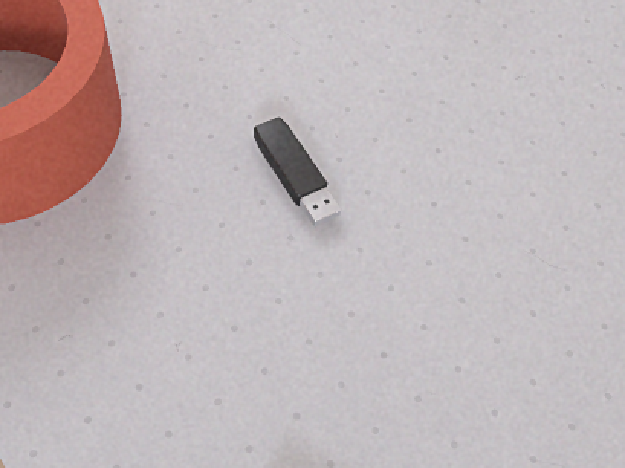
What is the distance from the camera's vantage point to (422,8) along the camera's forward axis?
1.177 ft

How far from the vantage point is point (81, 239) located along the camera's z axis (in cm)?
28.1

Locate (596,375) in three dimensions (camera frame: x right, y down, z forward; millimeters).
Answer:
(104, 52, 273)

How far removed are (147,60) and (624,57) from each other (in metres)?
0.23

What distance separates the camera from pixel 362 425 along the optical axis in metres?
0.26

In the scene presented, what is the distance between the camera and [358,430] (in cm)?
25.5

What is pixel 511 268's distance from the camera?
0.29 meters

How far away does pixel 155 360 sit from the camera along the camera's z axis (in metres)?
0.26

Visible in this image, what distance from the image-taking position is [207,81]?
32.4cm

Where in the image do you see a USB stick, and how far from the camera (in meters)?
(295, 170), 0.295 meters

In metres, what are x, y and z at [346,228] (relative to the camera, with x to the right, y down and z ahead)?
(0.013, -0.002, 0.294)

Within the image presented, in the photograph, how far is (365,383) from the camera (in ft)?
0.86
